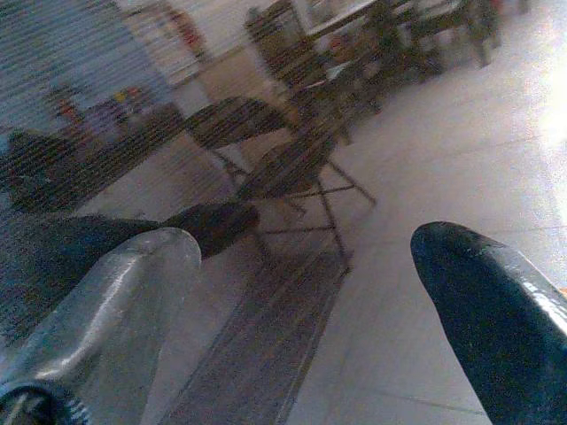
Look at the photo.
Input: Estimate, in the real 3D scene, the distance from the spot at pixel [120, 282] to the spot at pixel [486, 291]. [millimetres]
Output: 71 mm
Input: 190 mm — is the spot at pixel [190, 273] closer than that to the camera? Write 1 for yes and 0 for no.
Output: 1
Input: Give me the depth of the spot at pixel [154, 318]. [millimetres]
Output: 77 mm
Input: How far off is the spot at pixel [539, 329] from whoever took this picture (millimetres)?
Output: 58 mm
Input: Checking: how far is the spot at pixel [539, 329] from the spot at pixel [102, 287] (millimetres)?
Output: 76 mm
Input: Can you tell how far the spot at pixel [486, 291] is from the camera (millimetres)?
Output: 70 mm
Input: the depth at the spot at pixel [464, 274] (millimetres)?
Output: 78 mm
